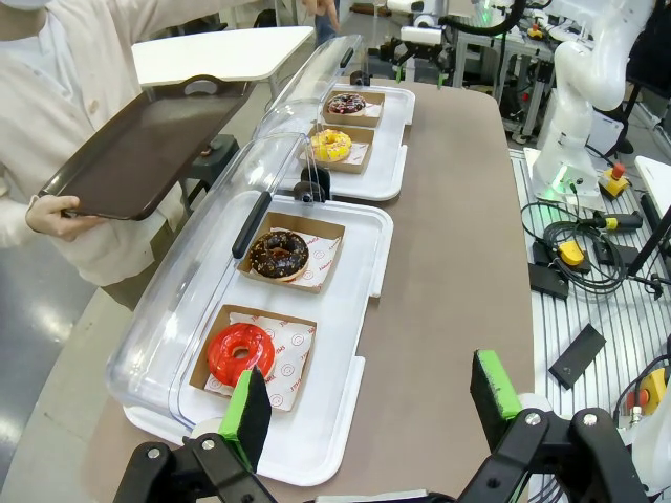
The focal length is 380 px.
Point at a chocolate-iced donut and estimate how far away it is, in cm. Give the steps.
Location: (278, 254)
Edge pixels: (251, 255), (308, 255)
Size in pixels = 308 - 251 = 57 px
Real size ≈ 8.8 cm
Distance from the camera = focal length · real size / size in pixels = 380 · 8.8 / 57 = 58.7 cm
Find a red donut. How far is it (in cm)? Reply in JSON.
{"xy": [241, 337], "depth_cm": 47.4}
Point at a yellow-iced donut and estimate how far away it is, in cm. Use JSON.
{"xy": [331, 146], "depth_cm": 74.9}
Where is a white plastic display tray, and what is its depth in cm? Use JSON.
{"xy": [306, 440], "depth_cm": 41.5}
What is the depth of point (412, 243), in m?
0.623
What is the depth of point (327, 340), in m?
0.502
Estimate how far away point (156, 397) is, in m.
0.301
